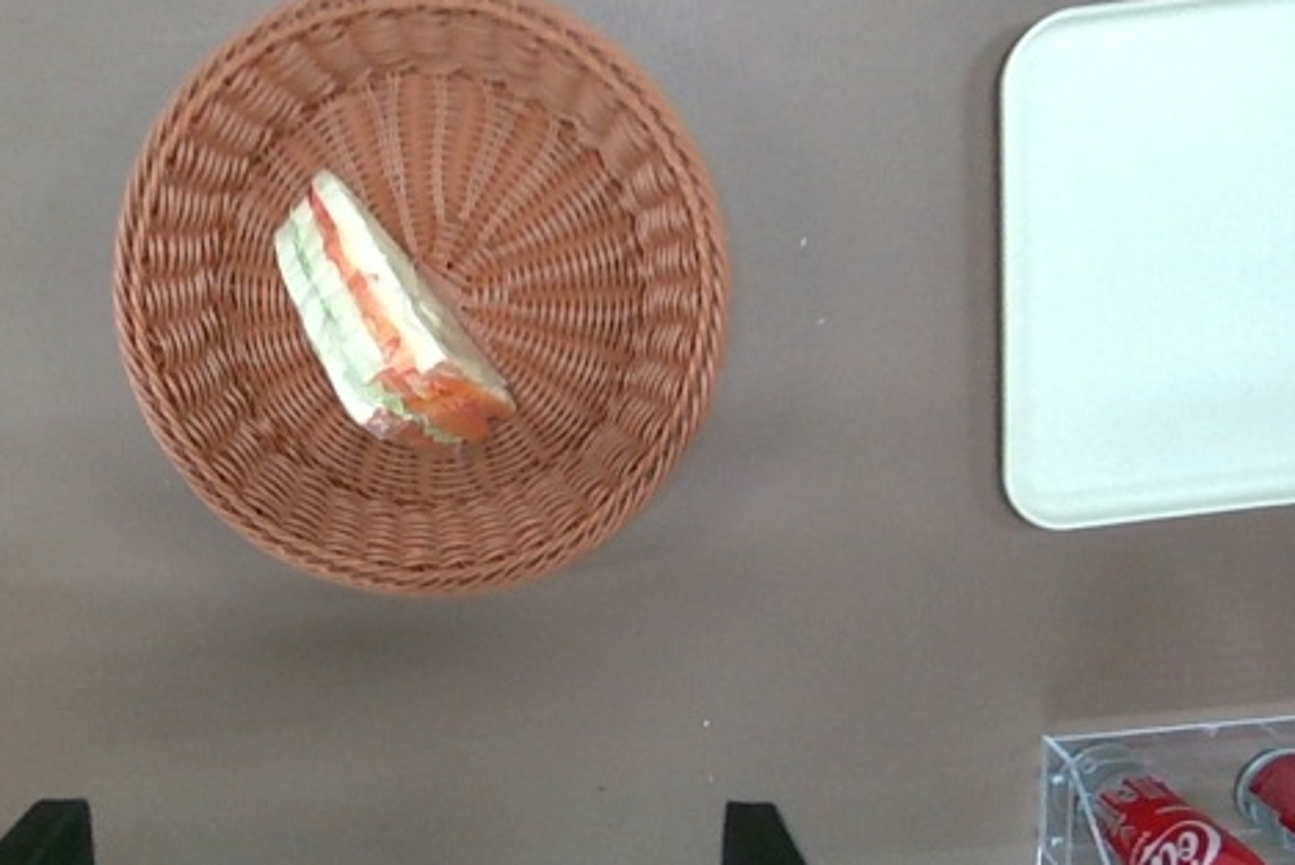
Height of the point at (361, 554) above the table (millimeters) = 47
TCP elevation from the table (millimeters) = 425
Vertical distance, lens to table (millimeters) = 571
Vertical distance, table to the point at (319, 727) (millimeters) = 0
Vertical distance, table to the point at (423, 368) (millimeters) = 129
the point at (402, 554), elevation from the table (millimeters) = 43
